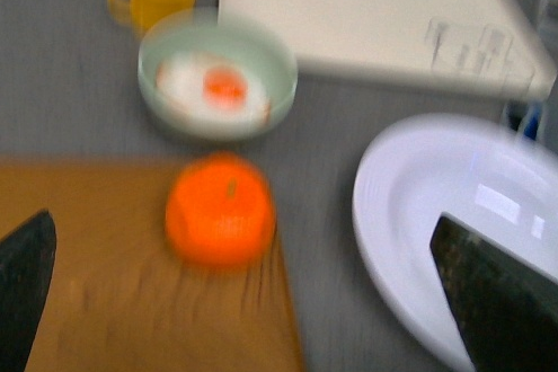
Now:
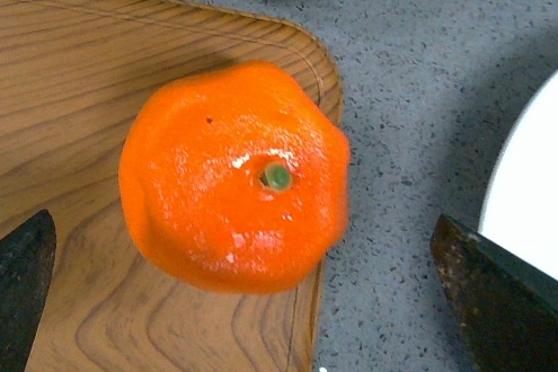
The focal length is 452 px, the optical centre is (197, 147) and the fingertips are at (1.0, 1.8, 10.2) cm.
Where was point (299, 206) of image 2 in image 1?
[245, 201]
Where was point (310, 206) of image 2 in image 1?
[250, 201]
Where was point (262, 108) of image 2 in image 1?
[220, 166]
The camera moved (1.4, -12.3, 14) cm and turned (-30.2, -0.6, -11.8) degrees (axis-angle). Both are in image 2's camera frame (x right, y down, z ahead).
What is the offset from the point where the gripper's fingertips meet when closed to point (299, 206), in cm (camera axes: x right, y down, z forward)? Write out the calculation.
Same point in image 1: (245, 201)
Lens distortion: small
Without the rotation = (245, 201) rotated by (30.2, 0.6, 11.8) degrees = (267, -36)
Disparity in y = -36 − 206 = -242 px
Pixels from centre = -36 − 147 = -183 px
Depth = (focal length × move down − pixels from centre × move ahead) / disparity = (452 × (-12.3) − (-183) × 14) / (-242) = (-5559.6 − (-2562)) / (-242) = -2997.6 / (-242) = 12.4 cm
Right of the camera = (x − centre x) × depth / focal length = (299 − 197) × 12.4 / 452 = 2.8 cm
Down from the camera = (y − centre y) × depth / focal length = (206 − 147) × 12.4 / 452 = 1.6 cm
From the fingertips = (right, down, depth) − fingertips = (2.8, 1.6, 12.4) − (1.0, 1.8, 10.2) = (1.8, -0.2, 2.2) cm
If I closed now, would that point be between the fingertips? no
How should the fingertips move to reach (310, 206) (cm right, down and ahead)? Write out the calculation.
Same point in image 1: (250, 201)
Lens distortion: small
Without the rotation = (250, 201) rotated by (30.2, 0.6, 11.8) degrees = (272, -35)
Disparity in y = -35 − 206 = -241 px
Pixels from centre = -35 − 147 = -182 px
Depth = (focal length × move down − pixels from centre × move ahead) / disparity = (452 × (-12.3) − (-182) × 14) / (-241) = (-5559.6 − (-2548)) / (-241) = -3011.6 / (-241) = 12.5 cm
Right of the camera = (x − centre x) × depth / focal length = (310 − 197) × 12.5 / 452 = 3.1 cm
Down from the camera = (y − centre y) × depth / focal length = (206 − 147) × 12.5 / 452 = 1.6 cm
From the fingertips = (right, down, depth) − fingertips = (3.1, 1.6, 12.5) − (1.0, 1.8, 10.2) = (2.1, -0.2, 2.3) cm
If I closed now, would that point be between the fingertips? no
